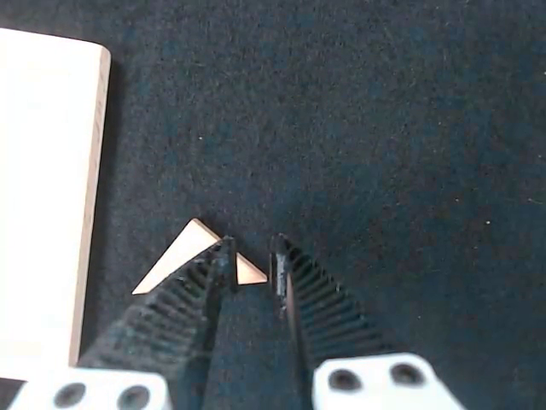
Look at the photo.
The image puts the point at x=538, y=181 at a depth of 15.7 centimetres.
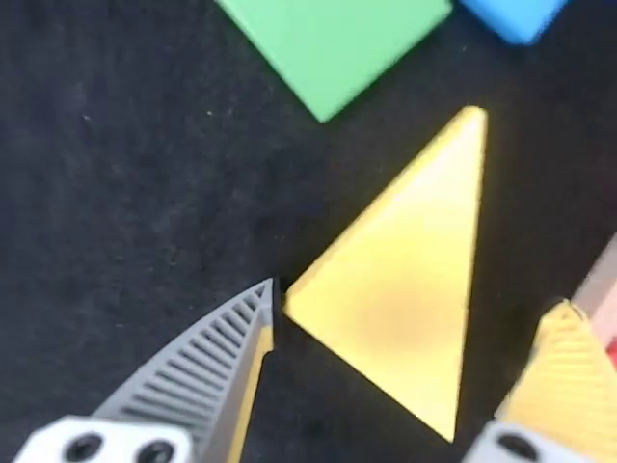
The image puts the point at x=110, y=105 at a depth of 10.4 centimetres.
